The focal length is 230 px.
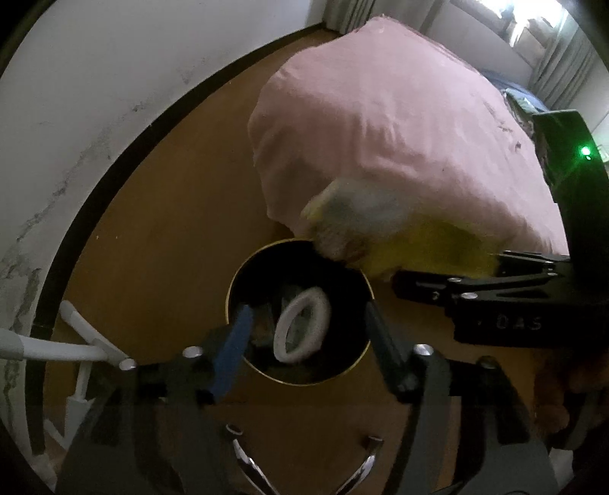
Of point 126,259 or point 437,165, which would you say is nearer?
point 437,165

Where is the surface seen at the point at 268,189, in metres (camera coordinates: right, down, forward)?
(-0.074, -0.111, 0.445)

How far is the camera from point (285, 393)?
1.629 ft

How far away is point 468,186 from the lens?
12.09 inches

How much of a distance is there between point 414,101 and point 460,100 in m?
0.322

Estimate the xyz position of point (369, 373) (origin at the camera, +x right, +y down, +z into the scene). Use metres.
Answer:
(0.172, 0.344, 0.551)

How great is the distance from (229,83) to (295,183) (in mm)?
964

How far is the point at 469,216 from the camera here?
12.40 inches

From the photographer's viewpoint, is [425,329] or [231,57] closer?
[425,329]

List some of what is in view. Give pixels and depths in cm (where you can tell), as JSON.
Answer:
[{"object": "pink bed cover", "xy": [380, 133], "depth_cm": 30.9}, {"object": "white tube rack", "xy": [57, 347]}, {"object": "white ring", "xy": [302, 324]}]

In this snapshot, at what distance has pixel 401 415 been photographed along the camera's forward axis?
0.517 m

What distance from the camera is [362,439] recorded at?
0.474m

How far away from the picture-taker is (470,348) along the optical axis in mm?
590

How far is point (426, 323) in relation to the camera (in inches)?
23.60

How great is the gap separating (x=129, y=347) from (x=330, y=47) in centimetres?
92.5

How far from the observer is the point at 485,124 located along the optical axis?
0.497 m

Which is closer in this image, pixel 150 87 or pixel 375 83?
pixel 375 83

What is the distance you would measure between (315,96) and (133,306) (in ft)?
2.119
